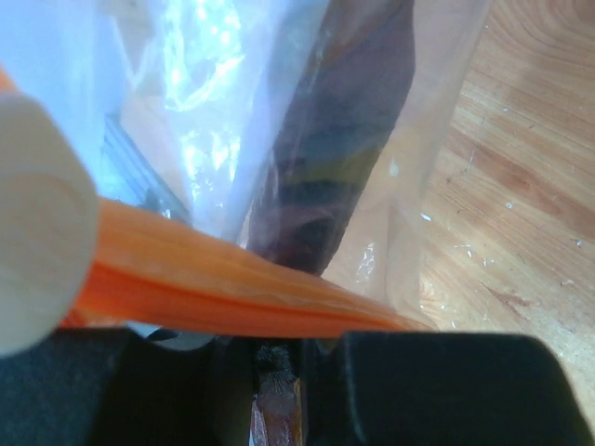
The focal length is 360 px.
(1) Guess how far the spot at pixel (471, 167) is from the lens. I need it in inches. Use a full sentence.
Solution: The image puts the spot at pixel (471, 167) at a depth of 8.9 inches.
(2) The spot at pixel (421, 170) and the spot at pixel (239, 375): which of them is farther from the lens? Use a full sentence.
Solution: Comparing the spot at pixel (421, 170) with the spot at pixel (239, 375), the object at greater depth is the spot at pixel (421, 170).
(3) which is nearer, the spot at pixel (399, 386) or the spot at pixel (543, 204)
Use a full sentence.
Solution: Of the spot at pixel (399, 386) and the spot at pixel (543, 204), the shallower in depth is the spot at pixel (399, 386).
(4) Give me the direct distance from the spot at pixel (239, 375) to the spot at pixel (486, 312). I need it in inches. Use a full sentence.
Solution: Measured in 3D, the distance from the spot at pixel (239, 375) to the spot at pixel (486, 312) is 8.3 inches.
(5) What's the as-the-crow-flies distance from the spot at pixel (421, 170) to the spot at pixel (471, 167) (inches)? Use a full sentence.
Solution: From the spot at pixel (421, 170) to the spot at pixel (471, 167) it is 1.3 inches.
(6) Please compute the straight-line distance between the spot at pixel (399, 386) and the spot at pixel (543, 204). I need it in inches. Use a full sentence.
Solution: The 3D distance between the spot at pixel (399, 386) and the spot at pixel (543, 204) comes to 8.5 inches.
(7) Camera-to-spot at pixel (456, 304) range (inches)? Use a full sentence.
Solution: Seen from the camera, the spot at pixel (456, 304) lies at a depth of 9.8 inches.
